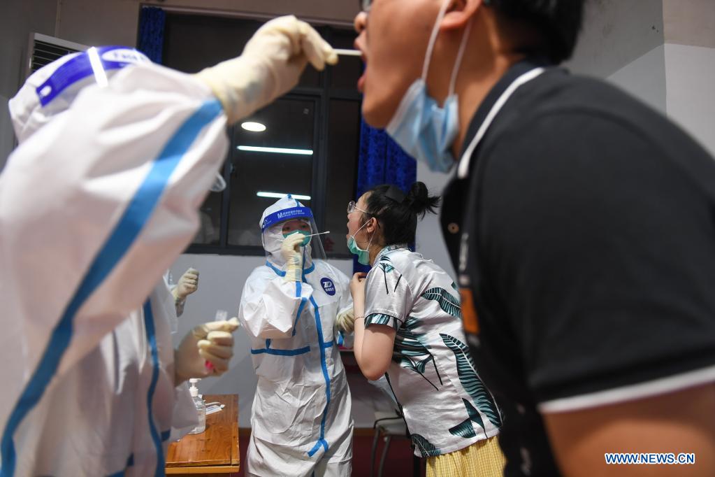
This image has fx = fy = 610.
[INFO] gripper opening for the white latex glove at (267, 66): 0.10 meters.
[INFO] camera-nearest of the white latex glove at (267, 66) and the hand sanitizer bottle: The white latex glove.
[INFO] the hand sanitizer bottle span: 0.18 meters.
[INFO] camera depth of the blue surgical face mask at (359, 250): 2.32 meters.
